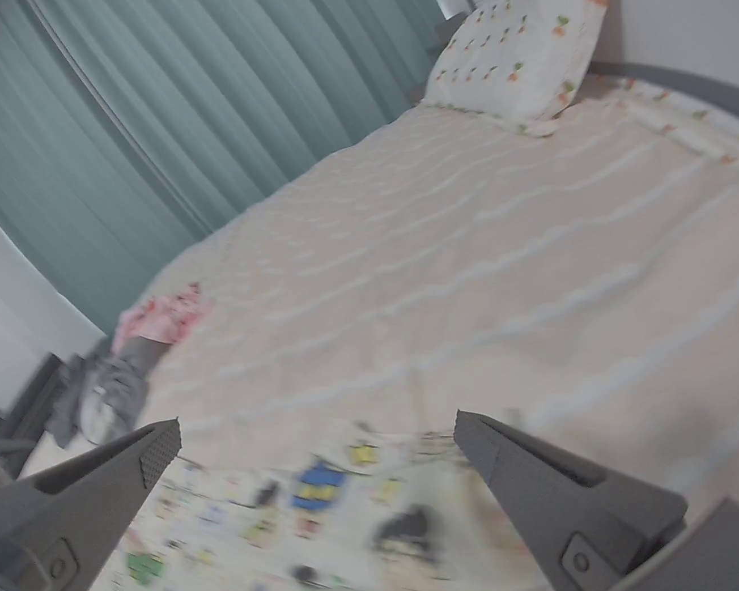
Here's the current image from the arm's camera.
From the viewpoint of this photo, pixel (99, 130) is 104.1 cm away.
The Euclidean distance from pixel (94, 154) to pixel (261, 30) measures 119.7 cm.
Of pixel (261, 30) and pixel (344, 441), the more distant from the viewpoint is pixel (261, 30).
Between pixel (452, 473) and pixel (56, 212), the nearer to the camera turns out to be pixel (452, 473).
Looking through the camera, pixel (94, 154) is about 111.2 cm away.
